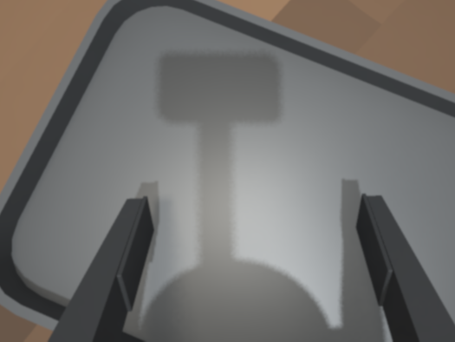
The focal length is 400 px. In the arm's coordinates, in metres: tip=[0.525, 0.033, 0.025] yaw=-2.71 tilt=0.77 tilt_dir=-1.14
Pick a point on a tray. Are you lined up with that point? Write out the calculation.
Tray: at (259, 181)
Spot straight below the gripper: (255, 211)
Error right in the image ≈ 0.002 m
Error up in the image ≈ 0.012 m
Image right, in the arm's axes = (cos(yaw), sin(yaw)) = (cos(-2.71), sin(-2.71)) = (-0.908, -0.418)
Image up, in the arm's axes = (-sin(yaw), cos(yaw)) = (0.418, -0.908)
Move = error right × image right + error up × image up = 0.002 × (-0.908, -0.418) + 0.012 × (0.418, -0.908) = (0.003, -0.012) m
Goal = tip + move = (0.525, 0.033) + (0.003, -0.012) = (0.528, 0.021) m
Length of the move = √(0.003² + (-0.012)²) = 0.012 m
Lined up (within 0.02 m)? 0.012 < 0.02, so yes
